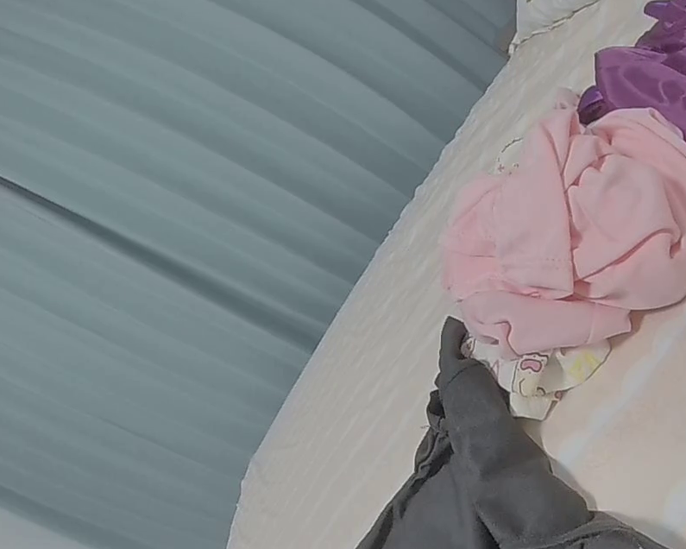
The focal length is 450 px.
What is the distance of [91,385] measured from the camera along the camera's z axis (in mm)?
1868

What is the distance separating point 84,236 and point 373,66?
1172 millimetres

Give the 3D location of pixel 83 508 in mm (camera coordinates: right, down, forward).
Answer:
(-1449, 1098, 2076)

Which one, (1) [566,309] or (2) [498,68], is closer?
(1) [566,309]

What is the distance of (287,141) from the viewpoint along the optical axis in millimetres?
1574

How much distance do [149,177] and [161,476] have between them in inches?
52.61

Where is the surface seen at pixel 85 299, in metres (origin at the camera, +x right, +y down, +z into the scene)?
(-1.021, 0.046, 1.758)

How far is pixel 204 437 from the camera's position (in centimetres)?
192.7

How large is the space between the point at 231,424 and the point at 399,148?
1292mm

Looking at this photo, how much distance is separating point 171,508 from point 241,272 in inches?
51.28

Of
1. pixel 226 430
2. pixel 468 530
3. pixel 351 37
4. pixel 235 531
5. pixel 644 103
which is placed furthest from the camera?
pixel 226 430

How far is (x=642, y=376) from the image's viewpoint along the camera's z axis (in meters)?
0.204

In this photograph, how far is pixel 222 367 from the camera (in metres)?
1.818

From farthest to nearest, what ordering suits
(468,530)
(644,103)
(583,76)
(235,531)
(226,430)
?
(226,430) > (235,531) > (583,76) > (644,103) > (468,530)

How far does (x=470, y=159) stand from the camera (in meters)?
0.874

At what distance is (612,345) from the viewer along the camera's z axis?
0.240 metres

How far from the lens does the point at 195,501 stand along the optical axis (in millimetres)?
2043

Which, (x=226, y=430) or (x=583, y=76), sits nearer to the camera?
(x=583, y=76)

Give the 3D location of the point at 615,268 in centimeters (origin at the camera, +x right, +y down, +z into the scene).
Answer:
(14.3, -1.1, 21.6)

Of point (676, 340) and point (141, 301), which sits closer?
point (676, 340)

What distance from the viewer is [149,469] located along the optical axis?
1.990m

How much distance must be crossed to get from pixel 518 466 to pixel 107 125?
1762mm

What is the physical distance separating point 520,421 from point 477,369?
0.156 ft
